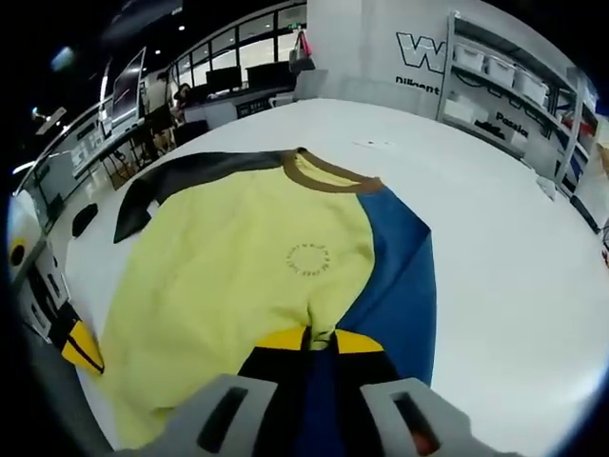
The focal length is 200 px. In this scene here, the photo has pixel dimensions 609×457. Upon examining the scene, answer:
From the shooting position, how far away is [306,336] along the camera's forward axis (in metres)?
0.104

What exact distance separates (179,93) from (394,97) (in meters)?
2.640

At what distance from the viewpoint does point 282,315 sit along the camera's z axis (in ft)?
0.414

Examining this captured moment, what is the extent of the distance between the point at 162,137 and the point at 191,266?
4.096 meters

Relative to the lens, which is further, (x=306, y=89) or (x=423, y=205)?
(x=306, y=89)

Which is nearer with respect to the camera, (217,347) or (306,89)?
(217,347)

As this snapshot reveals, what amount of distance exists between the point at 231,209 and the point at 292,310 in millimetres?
136

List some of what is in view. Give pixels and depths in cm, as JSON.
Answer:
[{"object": "yellow cloth garment", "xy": [238, 286], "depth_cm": 14.2}]

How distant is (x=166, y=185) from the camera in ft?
0.796

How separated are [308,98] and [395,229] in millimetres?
2124

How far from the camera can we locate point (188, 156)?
11.23 inches

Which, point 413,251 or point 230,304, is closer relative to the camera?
point 230,304

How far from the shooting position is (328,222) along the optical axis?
0.187 m

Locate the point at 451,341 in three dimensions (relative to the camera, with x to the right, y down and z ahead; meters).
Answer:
(0.097, 0.074, 0.106)

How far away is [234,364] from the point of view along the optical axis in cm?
10.1

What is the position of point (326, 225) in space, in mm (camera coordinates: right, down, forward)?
(10, -12, 185)

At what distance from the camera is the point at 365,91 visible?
31.29 inches

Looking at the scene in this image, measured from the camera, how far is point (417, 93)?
2.260ft
